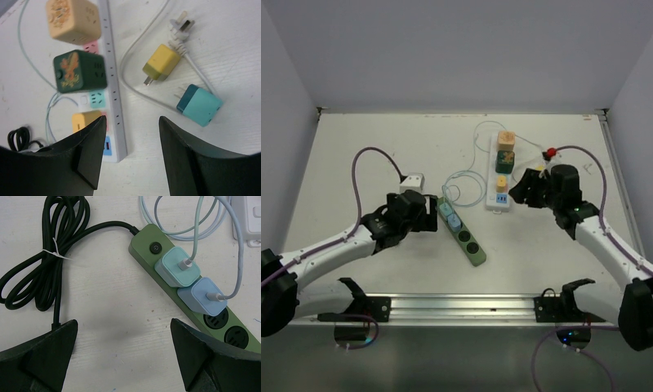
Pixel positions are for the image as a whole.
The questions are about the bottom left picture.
Input: Which of these is nearer to the robot's fingertips: the green power strip seen at <143, 234> or the mint adapter seen at <178, 267>? Use a full sentence.
Output: Of the two candidates, the green power strip seen at <143, 234> and the mint adapter seen at <178, 267>, the one nearest the TCP is the mint adapter.
Input: Tell me whether the blue adapter seen at <202, 296> is left or right of the end effector. Use a full sentence.
Output: To grasp the blue adapter seen at <202, 296>, the jaws have to slide right.
Input: What's the approach distance from the fingertips to the blue adapter seen at <202, 296>, in cm? Use a full sentence.
Output: Measured along the approach axis, the fingertips are short of the blue adapter seen at <202, 296> by 3.0 centimeters.
